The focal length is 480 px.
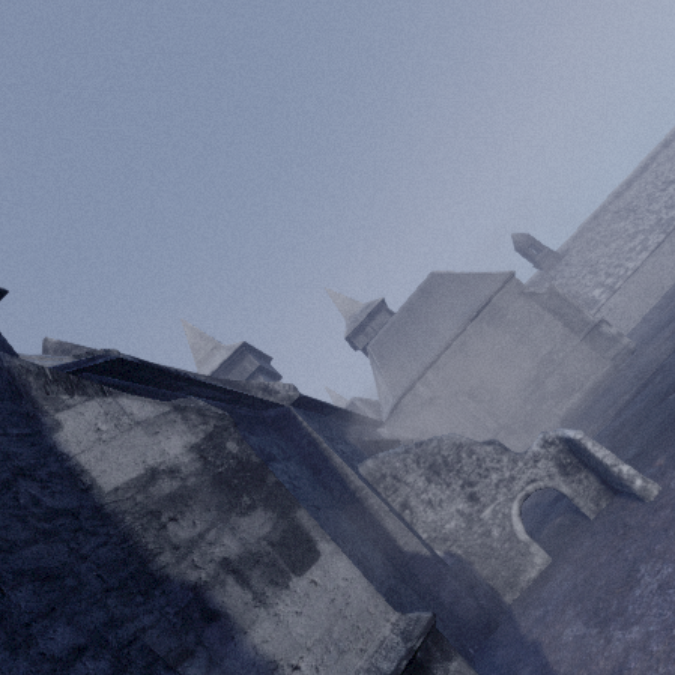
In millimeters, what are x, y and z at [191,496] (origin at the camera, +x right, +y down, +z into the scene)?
(-1204, 1347, 4108)

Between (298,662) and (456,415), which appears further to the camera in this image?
(456,415)

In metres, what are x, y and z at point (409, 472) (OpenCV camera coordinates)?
(1.82, 3.36, 11.64)

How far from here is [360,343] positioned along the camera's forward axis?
37.7 meters

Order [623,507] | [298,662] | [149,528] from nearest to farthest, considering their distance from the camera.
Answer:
1. [298,662]
2. [149,528]
3. [623,507]

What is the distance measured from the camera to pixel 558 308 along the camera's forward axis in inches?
1002

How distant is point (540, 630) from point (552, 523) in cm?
506

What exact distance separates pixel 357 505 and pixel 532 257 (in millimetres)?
38499

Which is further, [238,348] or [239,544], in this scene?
[238,348]

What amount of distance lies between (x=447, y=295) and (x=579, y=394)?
9.73 m

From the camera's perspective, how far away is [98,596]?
3.05 meters

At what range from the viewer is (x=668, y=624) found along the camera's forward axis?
209 inches

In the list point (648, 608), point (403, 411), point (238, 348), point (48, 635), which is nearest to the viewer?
point (48, 635)

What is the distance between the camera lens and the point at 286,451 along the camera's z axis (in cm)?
1120

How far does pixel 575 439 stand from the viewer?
9446mm

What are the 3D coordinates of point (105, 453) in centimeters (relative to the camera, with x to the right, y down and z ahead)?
(-189, 97, 412)

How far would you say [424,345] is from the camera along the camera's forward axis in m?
29.2

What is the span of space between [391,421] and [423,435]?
3209 mm

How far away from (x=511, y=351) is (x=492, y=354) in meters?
1.09

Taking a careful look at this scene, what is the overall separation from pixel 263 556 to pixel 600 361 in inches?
1003

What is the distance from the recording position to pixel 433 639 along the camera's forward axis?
381cm

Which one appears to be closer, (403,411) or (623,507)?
(623,507)

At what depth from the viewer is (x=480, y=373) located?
27.0m
